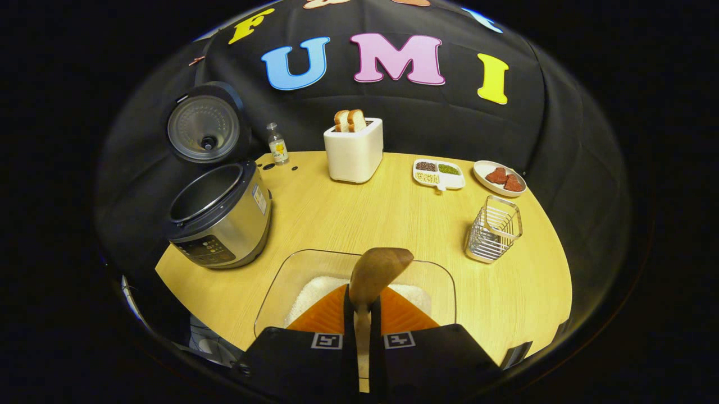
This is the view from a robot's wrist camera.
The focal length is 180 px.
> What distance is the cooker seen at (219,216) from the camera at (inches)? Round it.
It's 8in away.
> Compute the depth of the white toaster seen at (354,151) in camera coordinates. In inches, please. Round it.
Estimated at 17in.
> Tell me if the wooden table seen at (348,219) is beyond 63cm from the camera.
No.
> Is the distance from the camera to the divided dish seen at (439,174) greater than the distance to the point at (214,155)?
Yes.
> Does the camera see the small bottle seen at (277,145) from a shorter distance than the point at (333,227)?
No.
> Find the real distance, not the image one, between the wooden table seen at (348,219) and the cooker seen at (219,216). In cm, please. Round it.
Roughly 26cm in a straight line.
